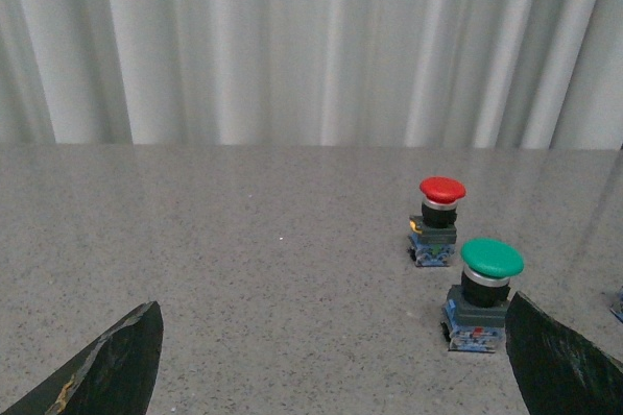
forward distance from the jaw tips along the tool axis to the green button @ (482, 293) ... 0.13 metres
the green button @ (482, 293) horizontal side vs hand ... right
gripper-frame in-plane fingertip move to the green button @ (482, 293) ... 0.12 metres right and 0.10 metres down
